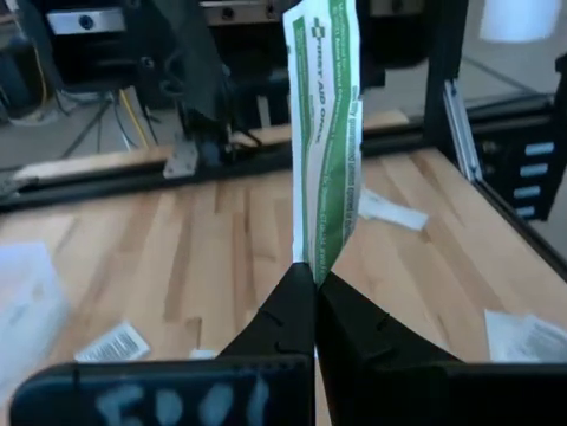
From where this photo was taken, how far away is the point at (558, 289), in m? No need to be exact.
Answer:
0.36
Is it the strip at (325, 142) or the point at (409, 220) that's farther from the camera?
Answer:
point at (409, 220)
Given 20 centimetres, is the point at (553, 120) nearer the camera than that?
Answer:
No.
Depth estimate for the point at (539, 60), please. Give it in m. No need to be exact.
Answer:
3.10
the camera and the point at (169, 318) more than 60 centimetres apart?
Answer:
No.
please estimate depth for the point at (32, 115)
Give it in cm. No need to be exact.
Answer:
391
